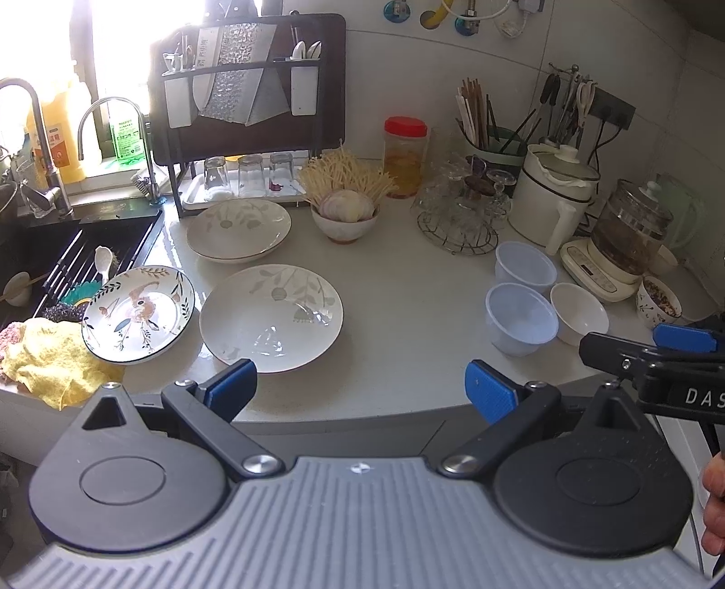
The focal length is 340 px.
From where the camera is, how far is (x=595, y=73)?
63.9 cm

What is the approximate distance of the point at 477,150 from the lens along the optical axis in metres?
0.673

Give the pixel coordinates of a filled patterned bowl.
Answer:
(658, 302)

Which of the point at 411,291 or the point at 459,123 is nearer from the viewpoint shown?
the point at 411,291

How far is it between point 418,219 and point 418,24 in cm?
44.2

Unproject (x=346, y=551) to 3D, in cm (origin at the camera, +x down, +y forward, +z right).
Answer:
(3.9, 3.8, -0.2)

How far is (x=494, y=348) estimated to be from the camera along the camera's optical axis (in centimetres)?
45.7

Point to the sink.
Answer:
(68, 263)

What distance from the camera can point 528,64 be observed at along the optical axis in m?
0.633

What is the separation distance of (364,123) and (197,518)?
78.9 centimetres

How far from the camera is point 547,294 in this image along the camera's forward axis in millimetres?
549

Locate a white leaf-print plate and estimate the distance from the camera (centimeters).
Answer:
(271, 317), 44.6 centimeters

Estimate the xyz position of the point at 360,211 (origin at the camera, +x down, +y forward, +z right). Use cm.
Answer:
(-11.7, 53.1, -0.3)

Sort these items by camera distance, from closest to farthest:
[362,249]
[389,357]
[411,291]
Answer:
[389,357] → [411,291] → [362,249]

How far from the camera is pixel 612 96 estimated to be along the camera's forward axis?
0.675 metres

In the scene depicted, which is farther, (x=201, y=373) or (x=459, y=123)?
(x=459, y=123)

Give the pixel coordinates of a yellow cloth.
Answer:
[54,357]

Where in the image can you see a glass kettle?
(625, 236)

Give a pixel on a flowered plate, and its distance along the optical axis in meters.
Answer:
(137, 314), 0.421 meters

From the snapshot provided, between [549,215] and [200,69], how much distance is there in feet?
2.358

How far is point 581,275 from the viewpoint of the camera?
560 millimetres

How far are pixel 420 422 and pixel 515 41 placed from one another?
0.831m

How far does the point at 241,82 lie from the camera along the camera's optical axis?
479mm
